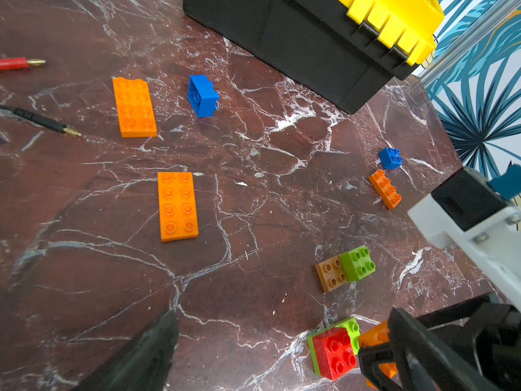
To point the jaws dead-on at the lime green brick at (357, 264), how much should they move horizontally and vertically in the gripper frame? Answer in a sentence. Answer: The sideways and vertical offset from the gripper's axis to the lime green brick at (357, 264) is 0.091 meters to the right and 0.099 meters down.
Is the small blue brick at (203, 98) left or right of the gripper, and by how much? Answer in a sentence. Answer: The left/right gap between the gripper fingers and the small blue brick at (203, 98) measures 0.089 meters to the left.
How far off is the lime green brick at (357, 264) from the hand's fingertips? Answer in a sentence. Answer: The lime green brick at (357, 264) is located 0.191 meters from the end effector's fingertips.
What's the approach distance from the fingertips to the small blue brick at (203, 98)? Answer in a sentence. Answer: In the gripper's forward direction, the gap from the tips to the small blue brick at (203, 98) measures 0.207 meters.
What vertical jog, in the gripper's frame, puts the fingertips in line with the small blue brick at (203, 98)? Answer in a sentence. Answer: The TCP, moving up or down in the tool frame to center on the small blue brick at (203, 98), needs to go 0.067 meters up.
